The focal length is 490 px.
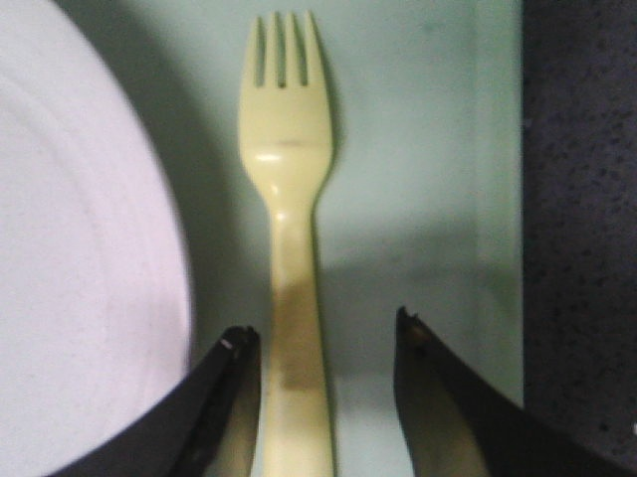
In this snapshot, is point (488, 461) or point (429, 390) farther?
point (429, 390)

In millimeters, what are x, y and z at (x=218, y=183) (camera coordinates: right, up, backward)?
(-30, 14, -154)

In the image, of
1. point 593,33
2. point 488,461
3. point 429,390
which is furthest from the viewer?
point 593,33

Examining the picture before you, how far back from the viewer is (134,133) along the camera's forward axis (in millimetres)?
136

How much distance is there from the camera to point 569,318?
142 millimetres

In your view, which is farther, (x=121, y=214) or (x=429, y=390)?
(x=121, y=214)

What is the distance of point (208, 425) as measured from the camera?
0.075m

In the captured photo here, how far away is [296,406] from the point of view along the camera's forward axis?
14.3cm

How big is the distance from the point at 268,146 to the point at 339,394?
0.256 feet

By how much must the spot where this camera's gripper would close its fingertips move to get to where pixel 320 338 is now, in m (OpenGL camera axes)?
(-0.001, -0.002, -0.034)

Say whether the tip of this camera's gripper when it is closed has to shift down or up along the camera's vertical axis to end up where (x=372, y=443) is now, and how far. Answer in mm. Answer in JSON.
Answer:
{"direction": "down", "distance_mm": 34}

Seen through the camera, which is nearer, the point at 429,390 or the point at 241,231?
the point at 429,390

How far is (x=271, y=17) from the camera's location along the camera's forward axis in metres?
0.148

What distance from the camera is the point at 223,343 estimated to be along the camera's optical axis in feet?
0.332

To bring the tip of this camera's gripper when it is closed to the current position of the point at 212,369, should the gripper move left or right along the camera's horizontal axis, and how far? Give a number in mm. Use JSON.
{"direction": "left", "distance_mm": 22}

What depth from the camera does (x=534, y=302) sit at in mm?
144

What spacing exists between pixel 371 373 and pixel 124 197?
0.090 metres

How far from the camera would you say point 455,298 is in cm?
14.5

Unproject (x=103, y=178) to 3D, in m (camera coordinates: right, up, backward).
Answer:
(-0.064, 0.015, -0.148)

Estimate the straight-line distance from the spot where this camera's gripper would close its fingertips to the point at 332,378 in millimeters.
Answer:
38

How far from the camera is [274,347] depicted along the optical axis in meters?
0.145

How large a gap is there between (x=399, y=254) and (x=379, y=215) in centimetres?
1.3

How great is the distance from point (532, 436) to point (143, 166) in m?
0.113

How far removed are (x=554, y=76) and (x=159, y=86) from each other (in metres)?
0.118

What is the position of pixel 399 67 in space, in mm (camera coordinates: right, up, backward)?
(25, 47, -144)

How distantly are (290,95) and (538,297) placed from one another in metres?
0.093

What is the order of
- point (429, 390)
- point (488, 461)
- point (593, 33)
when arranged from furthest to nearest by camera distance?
1. point (593, 33)
2. point (429, 390)
3. point (488, 461)
